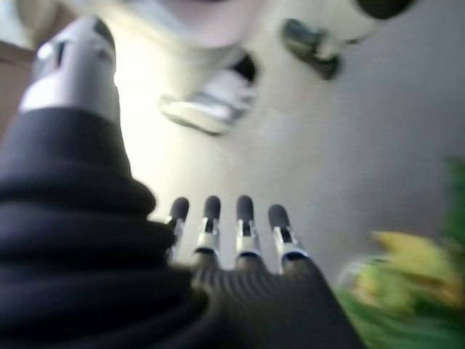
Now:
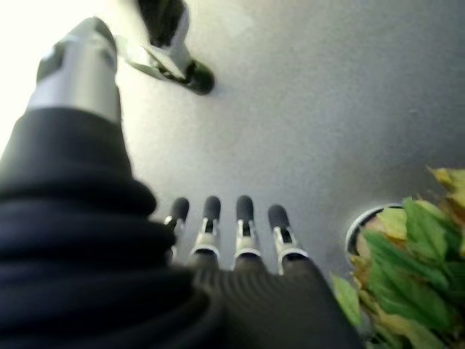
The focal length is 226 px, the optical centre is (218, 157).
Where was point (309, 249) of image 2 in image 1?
hidden
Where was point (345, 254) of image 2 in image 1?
hidden
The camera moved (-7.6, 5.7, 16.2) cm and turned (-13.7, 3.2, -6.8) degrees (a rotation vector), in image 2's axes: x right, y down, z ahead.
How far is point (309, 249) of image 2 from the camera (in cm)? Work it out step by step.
In image 1: hidden, so can't triangulate
Estimated depth ≈ 56.8 cm
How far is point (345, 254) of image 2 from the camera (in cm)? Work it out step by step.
In image 1: hidden, so can't triangulate
Estimated depth ≈ 59.4 cm
